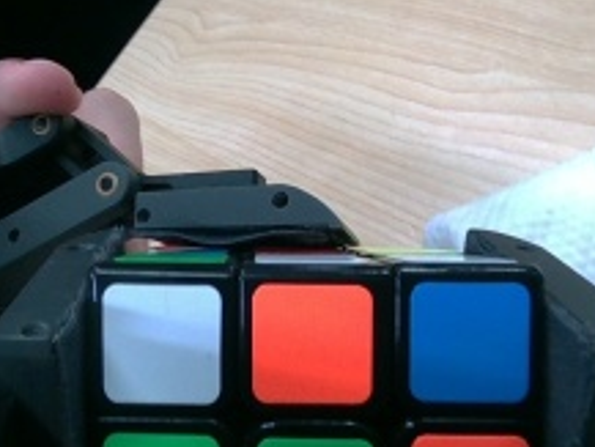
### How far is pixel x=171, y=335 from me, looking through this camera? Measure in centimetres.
Pixel x=171, y=335 sits about 7.4 cm away.

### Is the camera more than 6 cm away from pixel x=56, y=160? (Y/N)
Y

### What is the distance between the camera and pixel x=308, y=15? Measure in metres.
0.340 m or so.

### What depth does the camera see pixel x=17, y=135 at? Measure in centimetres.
It's about 12.2 cm away.

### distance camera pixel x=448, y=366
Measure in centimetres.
About 7.8 cm.

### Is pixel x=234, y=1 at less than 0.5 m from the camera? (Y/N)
Y

